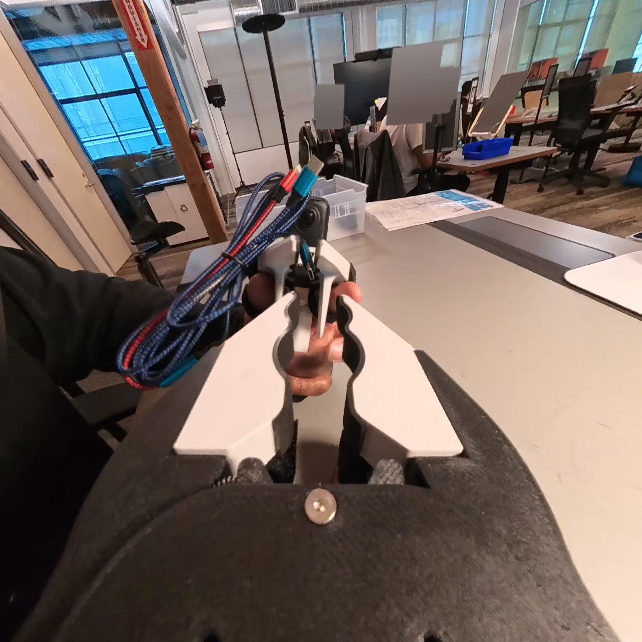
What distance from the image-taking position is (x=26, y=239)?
56.1 cm

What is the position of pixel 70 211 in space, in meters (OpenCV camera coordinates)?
(-2.437, -1.065, 2.619)

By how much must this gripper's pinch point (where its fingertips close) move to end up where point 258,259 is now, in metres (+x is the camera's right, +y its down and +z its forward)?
(-0.041, -0.028, 0.031)

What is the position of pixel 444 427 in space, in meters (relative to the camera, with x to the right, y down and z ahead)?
(0.032, 0.028, 0.070)

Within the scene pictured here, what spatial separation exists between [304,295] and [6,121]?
11.564 feet

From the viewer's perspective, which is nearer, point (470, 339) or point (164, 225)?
point (470, 339)

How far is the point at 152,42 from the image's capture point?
2.04 m

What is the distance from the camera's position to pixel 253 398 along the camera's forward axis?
77 millimetres

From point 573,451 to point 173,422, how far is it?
0.28 metres

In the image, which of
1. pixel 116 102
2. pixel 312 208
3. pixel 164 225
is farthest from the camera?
pixel 116 102

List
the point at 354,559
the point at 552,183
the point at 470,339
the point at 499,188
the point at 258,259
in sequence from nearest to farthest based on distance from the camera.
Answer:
the point at 354,559, the point at 258,259, the point at 470,339, the point at 499,188, the point at 552,183

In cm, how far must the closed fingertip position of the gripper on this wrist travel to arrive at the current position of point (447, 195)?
79.5

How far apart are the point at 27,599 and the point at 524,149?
3.19 m

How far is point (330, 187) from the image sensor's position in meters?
0.75

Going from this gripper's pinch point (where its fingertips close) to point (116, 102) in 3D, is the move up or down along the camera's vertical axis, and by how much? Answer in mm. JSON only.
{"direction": "up", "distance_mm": 3791}

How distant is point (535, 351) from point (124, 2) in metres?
3.23

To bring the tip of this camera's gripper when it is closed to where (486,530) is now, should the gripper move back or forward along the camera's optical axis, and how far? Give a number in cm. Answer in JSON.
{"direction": "back", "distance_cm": 10.6}

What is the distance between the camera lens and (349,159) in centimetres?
345.4

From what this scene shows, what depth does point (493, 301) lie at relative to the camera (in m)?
0.37

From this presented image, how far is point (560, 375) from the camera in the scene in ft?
0.85

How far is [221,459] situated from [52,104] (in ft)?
15.22

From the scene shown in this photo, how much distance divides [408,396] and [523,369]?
0.868 ft

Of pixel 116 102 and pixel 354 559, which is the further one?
pixel 116 102

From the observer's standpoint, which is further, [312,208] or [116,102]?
[116,102]

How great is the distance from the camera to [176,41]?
4.20 metres

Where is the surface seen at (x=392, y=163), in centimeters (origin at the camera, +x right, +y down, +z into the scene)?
(54.4, -120.9, 206.2)

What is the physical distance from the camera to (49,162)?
2615 millimetres
